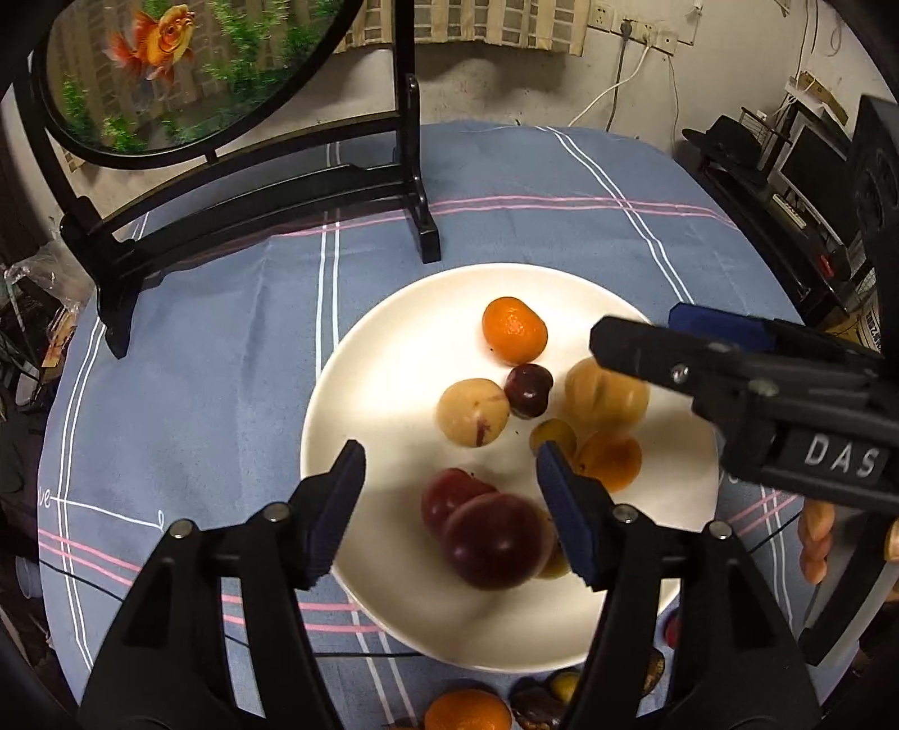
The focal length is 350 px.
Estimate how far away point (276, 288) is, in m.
0.263
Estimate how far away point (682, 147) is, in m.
0.869
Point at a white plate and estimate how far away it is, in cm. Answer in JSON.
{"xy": [379, 388], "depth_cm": 20.5}
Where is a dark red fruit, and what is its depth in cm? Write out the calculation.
Position in the image: (529, 383)
Edges: (520, 417), (534, 364)
Apparent span = √((534 - 520)² + (417 - 364)²) = 55 px
Physical span ≈ 3.3 cm
Depth = focal length · physical span / apparent span = 350 · 3.3 / 55 = 21.0 cm
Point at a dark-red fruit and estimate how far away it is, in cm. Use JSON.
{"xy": [491, 541], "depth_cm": 11.8}
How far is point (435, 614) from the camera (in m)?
0.139
